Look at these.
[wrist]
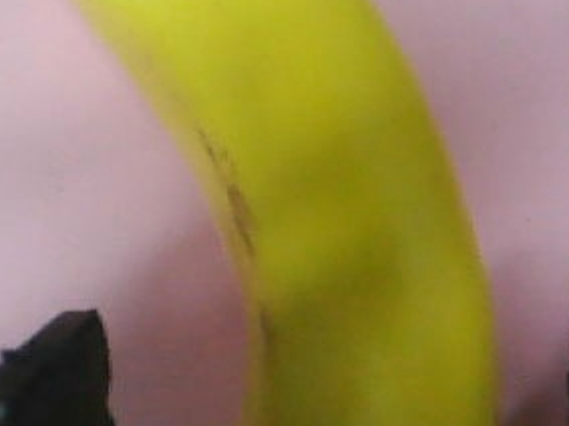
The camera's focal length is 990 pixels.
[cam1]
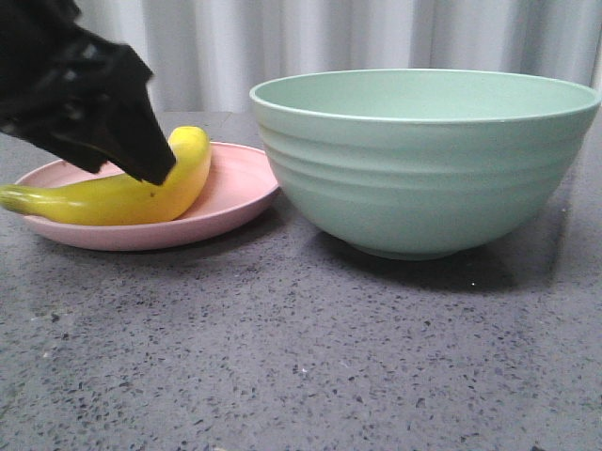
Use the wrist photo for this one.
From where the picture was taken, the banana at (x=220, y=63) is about 15 cm away.
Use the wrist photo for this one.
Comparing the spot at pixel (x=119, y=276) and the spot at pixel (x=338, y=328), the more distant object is the spot at pixel (x=119, y=276).
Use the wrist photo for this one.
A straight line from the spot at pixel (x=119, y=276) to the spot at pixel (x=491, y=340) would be 6 cm long.
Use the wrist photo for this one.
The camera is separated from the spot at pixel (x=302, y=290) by 15 cm.
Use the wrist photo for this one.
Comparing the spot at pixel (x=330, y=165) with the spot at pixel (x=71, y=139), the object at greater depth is the spot at pixel (x=71, y=139).
